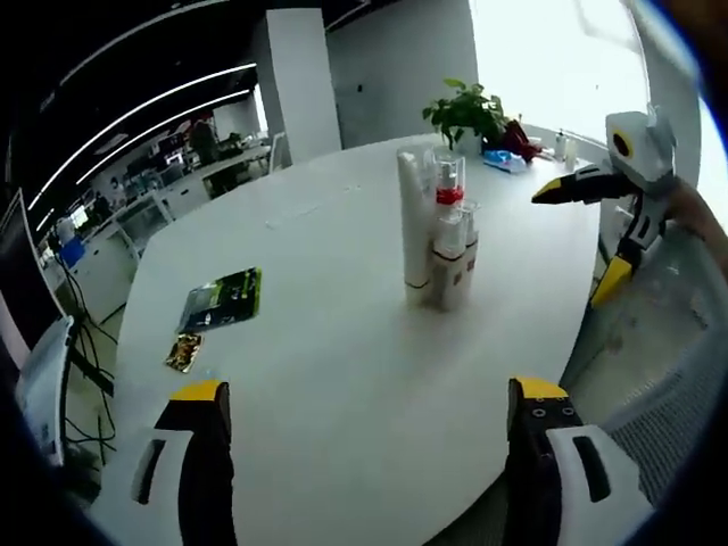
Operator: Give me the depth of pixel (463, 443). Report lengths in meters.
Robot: 0.160 meters
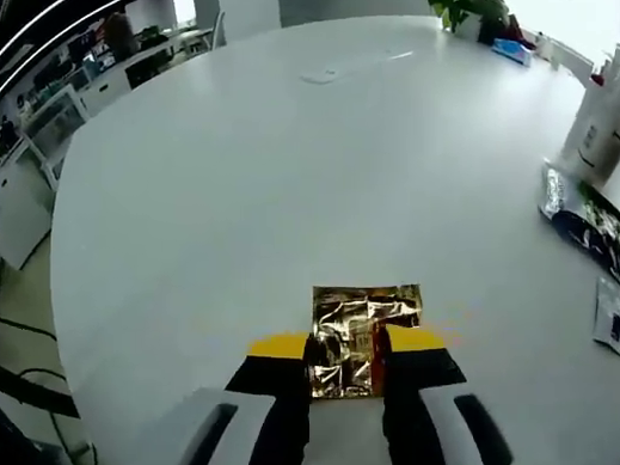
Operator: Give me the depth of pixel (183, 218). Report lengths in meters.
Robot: 0.191 meters
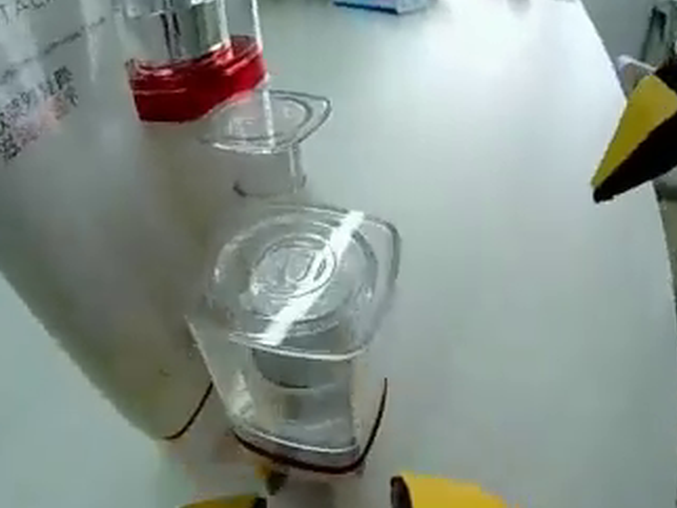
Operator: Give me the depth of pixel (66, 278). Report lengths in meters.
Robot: 0.078 meters
